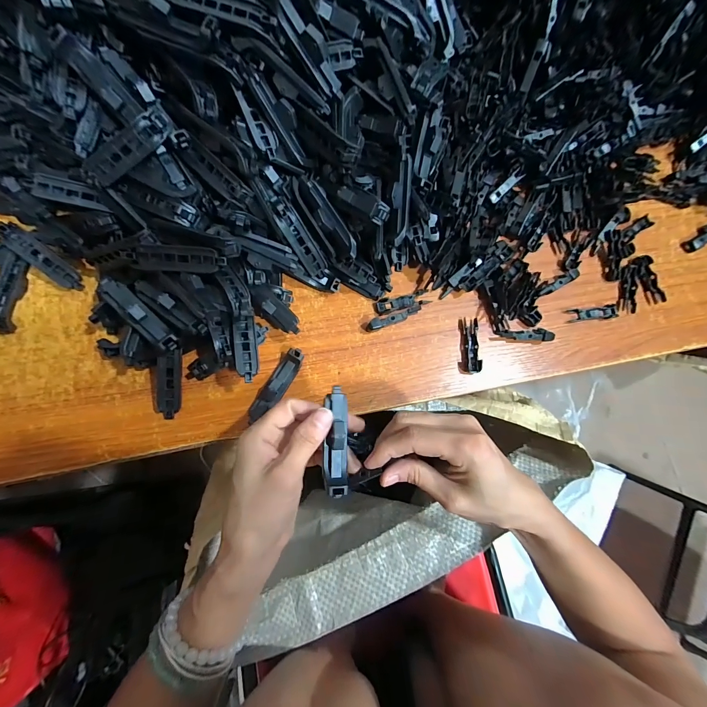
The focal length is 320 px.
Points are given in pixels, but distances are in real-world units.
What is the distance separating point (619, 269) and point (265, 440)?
403 mm

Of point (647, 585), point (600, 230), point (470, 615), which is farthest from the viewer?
point (647, 585)

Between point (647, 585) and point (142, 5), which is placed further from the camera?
point (647, 585)

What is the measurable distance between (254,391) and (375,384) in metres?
0.110

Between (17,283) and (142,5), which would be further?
(17,283)

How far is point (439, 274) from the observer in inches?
11.89

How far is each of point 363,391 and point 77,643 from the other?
22.25 inches

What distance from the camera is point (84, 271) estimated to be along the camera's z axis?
0.944 feet

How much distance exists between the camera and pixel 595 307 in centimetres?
33.6

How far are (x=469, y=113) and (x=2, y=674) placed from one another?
0.850m

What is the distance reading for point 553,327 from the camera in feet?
1.075

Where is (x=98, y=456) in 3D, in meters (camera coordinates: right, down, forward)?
(-0.210, 0.085, 0.259)

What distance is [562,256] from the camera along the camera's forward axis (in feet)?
1.125

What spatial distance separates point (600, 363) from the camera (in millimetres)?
330

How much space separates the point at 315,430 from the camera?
220 millimetres

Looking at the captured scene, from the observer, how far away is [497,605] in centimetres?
45.4

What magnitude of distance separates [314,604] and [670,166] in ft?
2.061

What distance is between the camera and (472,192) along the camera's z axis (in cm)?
31.4

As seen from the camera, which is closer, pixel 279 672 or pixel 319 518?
pixel 279 672

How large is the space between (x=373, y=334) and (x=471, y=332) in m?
0.098

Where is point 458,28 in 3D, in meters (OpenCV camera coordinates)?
(0.102, -0.317, 0.308)

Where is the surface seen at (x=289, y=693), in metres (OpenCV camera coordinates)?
(-0.044, 0.235, 0.217)

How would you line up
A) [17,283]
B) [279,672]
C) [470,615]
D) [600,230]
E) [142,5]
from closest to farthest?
1. [142,5]
2. [279,672]
3. [17,283]
4. [470,615]
5. [600,230]
